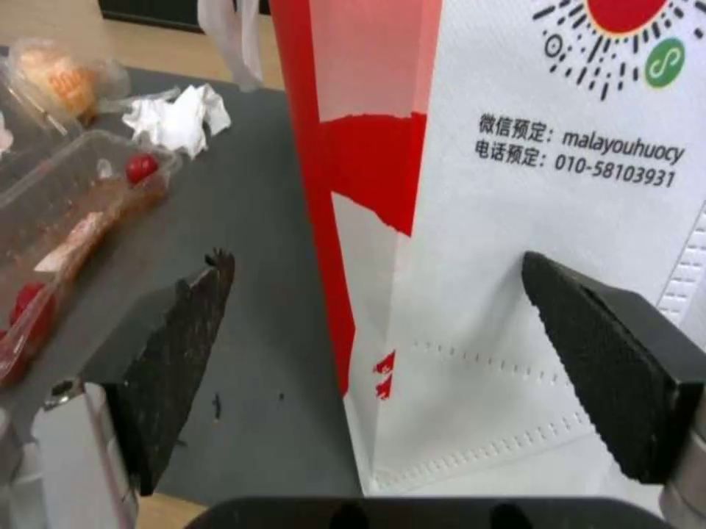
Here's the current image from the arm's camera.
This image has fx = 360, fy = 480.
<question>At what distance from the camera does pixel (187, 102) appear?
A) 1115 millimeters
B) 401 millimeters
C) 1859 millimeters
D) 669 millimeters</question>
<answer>B)</answer>
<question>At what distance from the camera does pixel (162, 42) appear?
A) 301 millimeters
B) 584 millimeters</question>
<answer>B)</answer>
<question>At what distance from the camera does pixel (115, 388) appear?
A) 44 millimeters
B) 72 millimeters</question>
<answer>B)</answer>
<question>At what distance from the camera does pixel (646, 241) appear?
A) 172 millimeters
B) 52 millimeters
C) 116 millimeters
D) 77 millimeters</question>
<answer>C)</answer>
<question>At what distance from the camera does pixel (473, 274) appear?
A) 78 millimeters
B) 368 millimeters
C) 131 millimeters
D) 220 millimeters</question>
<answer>C)</answer>
